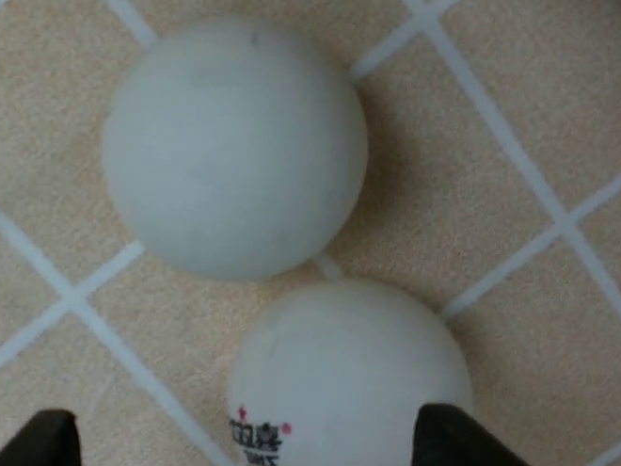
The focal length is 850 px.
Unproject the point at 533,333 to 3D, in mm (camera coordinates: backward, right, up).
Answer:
(-169, 42, -19)

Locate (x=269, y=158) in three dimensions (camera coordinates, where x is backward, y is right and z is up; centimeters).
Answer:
(-11.5, -0.6, 1.0)

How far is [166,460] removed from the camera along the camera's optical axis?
16.0 cm

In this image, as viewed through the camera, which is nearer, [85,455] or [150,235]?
[150,235]

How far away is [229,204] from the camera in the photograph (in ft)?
0.379

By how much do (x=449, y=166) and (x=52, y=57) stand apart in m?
0.072

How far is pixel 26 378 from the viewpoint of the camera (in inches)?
5.91

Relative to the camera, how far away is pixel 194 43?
0.118 m

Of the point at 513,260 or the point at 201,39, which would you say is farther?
the point at 513,260

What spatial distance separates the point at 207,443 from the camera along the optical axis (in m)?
0.161

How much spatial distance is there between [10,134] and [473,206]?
8.3cm

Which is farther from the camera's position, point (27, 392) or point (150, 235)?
point (27, 392)

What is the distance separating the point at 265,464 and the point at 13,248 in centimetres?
5.7

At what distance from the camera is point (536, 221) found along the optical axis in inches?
6.44

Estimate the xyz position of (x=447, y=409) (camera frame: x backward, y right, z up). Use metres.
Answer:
(-0.115, 0.018, -0.023)

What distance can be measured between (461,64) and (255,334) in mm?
60

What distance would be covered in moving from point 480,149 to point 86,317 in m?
0.077

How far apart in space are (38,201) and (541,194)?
0.091 metres

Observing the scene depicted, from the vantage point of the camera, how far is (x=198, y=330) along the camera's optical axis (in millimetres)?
155

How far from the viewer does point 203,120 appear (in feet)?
0.373

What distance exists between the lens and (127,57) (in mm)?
141
